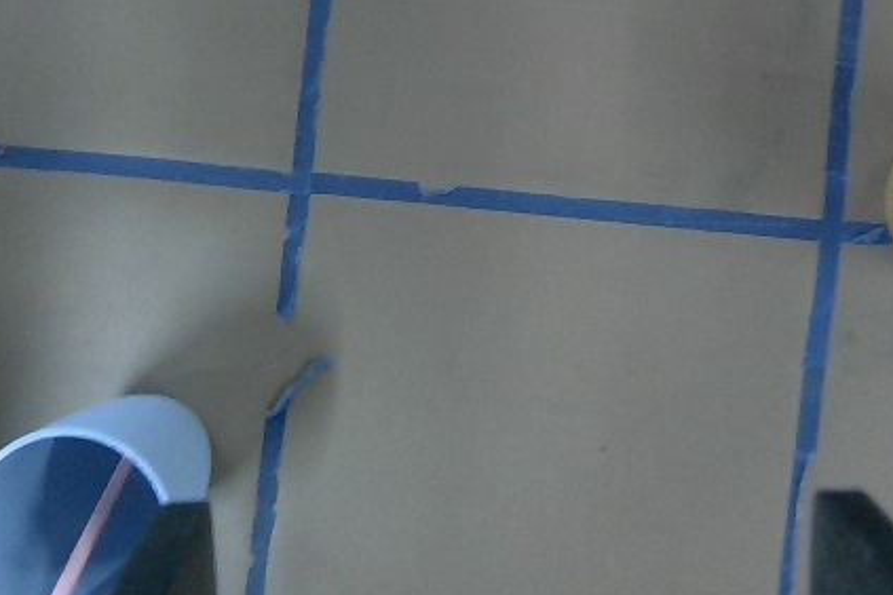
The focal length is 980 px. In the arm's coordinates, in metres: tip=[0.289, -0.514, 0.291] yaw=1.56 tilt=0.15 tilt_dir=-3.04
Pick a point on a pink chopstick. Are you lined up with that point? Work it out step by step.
Pink chopstick: at (70, 579)
Spot straight below the gripper: (474, 326)
Gap right in the picture ≈ -0.163 m
Gap up in the picture ≈ -0.090 m
Picture right, in the arm's axes = (cos(yaw), sin(yaw)) = (cos(1.56), sin(1.56)) = (0.011, 1.000)
Picture up, in the arm's axes = (-sin(yaw), cos(yaw)) = (-1.000, 0.011)
Move = gap right × picture right + gap up × picture up = -0.163 × (0.011, 1.000) + (-0.090) × (-1.000, 0.011) = (0.088, -0.164) m
New position = tip + move = (0.289, -0.514) + (0.088, -0.164) = (0.377, -0.678) m
Distance to move = √(0.088² + (-0.164)²) = 0.186 m
Lined up (within 0.02 m)? 0.186 ≥ 0.02, so no
